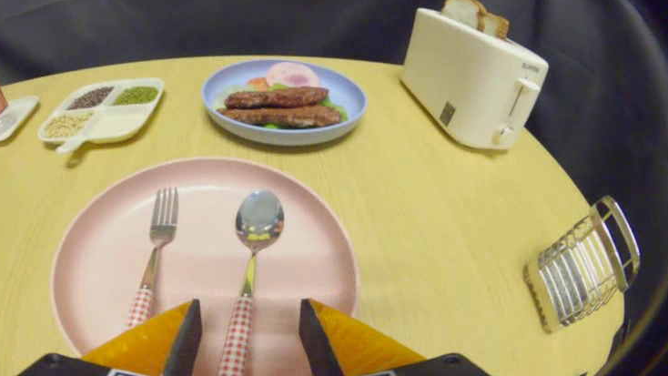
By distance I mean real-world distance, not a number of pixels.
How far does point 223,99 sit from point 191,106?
52 mm

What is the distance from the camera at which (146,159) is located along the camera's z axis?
0.817 feet

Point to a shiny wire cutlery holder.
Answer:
(580,269)

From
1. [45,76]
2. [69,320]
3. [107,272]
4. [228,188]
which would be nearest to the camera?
[69,320]

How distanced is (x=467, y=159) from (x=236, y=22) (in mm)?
536

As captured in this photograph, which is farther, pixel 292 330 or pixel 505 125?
pixel 505 125

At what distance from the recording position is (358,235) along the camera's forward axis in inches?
9.51

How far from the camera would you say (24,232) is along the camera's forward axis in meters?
0.144

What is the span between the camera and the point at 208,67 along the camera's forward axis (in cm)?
43.1

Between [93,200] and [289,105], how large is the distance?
0.737 ft

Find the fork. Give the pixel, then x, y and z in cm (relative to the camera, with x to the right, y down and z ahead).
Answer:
[153, 254], at (-12.3, 5.6, 17.2)

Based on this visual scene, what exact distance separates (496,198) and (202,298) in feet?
1.080

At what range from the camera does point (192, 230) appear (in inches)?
7.81

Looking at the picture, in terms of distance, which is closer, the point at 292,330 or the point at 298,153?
the point at 292,330

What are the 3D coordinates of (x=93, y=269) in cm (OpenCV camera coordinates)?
(-15.9, 6.8, 14.3)

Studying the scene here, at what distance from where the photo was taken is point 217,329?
0.493 ft

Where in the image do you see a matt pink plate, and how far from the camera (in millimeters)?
[97, 272], 144 millimeters

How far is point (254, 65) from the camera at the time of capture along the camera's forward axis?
0.390m

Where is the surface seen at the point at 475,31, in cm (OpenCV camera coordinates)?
(19.4, -21.2, 28.1)

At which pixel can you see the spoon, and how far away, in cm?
(247, 272), 18.4 cm

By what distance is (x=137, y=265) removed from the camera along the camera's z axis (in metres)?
0.163
